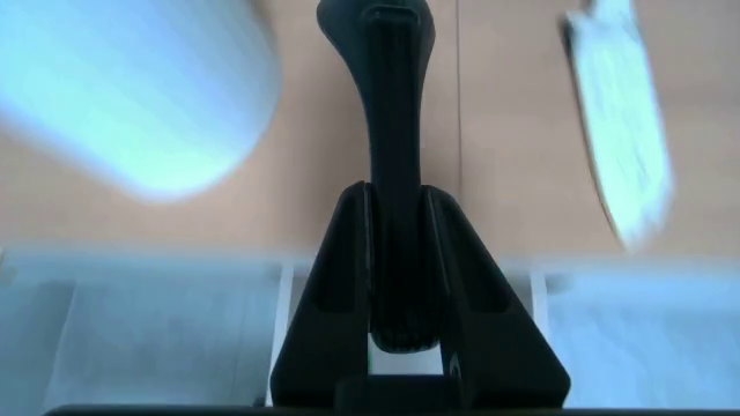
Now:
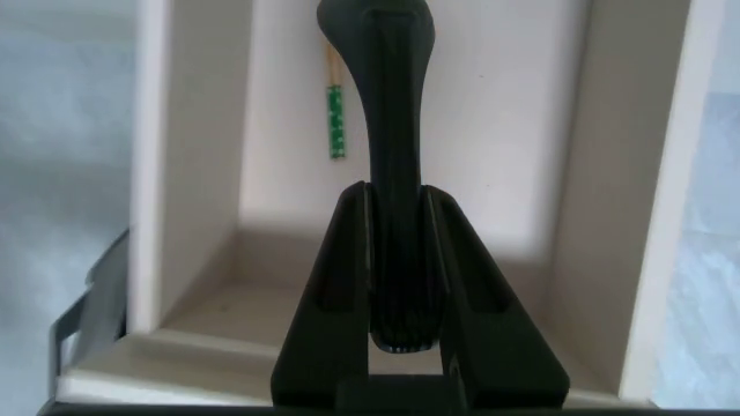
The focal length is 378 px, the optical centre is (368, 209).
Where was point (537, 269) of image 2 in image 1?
out of view
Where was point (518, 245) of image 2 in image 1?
out of view
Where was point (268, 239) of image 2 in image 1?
out of view
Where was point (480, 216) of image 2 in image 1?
out of view
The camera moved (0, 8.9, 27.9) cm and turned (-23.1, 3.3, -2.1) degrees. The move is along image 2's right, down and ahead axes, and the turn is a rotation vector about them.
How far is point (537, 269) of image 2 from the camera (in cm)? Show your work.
Same point in image 1: out of view, so can't triangulate
Estimated depth: about 39.3 cm
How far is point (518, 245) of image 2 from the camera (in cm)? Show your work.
Same point in image 1: out of view, so can't triangulate
Estimated depth: about 39.1 cm
